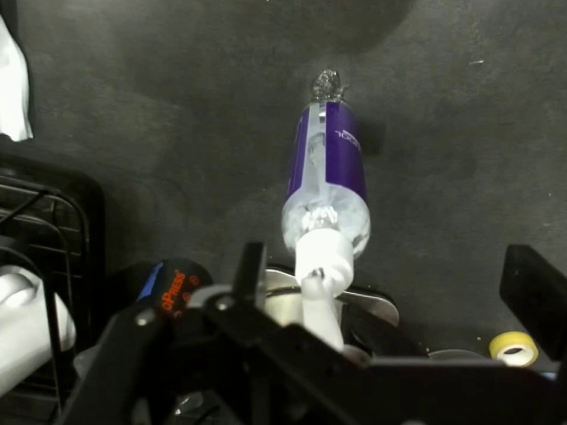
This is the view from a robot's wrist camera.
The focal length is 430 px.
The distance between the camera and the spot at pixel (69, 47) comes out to 33.5 centimeters.
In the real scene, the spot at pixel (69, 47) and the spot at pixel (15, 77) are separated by 5.3 centimeters, point to point.
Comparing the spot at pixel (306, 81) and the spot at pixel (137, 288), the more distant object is the spot at pixel (137, 288).
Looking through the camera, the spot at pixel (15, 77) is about 34.9 centimeters away.
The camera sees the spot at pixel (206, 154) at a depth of 37.2 centimeters.
